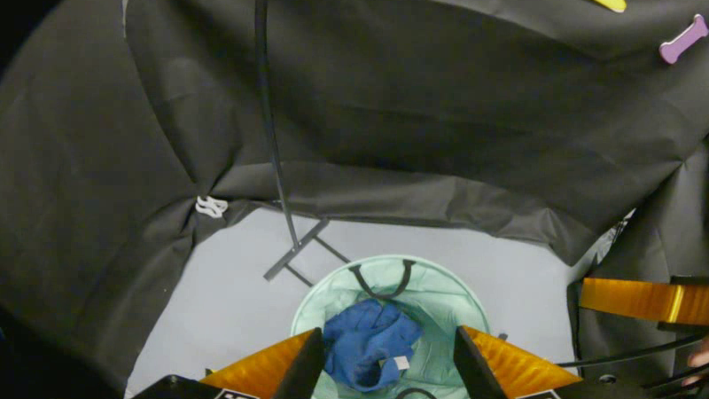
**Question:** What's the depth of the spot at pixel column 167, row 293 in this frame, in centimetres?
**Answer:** around 82.6 centimetres

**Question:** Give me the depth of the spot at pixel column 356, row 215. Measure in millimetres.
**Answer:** around 982 millimetres

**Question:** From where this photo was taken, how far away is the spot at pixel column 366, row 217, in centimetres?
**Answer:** around 100.0 centimetres

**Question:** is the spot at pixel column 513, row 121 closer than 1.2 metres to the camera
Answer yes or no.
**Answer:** yes

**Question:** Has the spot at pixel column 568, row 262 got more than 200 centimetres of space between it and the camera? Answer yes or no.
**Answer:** no

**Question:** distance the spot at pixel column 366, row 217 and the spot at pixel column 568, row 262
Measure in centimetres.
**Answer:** around 88.9 centimetres

